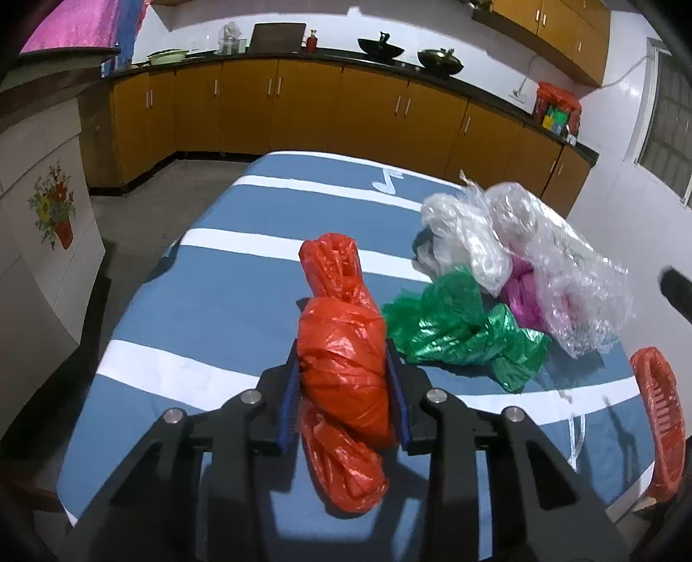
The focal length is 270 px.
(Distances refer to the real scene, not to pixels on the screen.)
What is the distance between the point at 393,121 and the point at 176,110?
1.46 m

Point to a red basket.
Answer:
[658,424]

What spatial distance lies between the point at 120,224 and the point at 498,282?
1506mm

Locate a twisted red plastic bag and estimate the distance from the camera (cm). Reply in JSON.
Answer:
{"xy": [342, 346], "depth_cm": 9.8}

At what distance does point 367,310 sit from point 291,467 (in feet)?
0.28

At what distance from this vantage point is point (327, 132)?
1.42m

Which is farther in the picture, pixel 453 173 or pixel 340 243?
pixel 453 173

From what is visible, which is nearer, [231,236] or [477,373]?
[477,373]

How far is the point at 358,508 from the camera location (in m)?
0.08

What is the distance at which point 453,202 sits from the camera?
0.21m

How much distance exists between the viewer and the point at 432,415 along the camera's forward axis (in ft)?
0.23

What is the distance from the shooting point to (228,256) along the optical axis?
203 millimetres

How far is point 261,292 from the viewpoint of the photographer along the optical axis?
18.2cm

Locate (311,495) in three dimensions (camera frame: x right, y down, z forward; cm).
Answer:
(-1.6, 10.1, 9.5)

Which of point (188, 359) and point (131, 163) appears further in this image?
point (131, 163)

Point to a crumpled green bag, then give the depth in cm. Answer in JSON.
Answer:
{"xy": [459, 333], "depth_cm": 15.0}

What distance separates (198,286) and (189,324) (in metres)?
0.03

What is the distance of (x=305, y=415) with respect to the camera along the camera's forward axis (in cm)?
10.5

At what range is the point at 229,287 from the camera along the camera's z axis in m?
0.18

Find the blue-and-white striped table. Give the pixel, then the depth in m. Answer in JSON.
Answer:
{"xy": [216, 303], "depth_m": 0.167}

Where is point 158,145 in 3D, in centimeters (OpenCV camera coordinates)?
(-122.6, -90.3, 125.0)
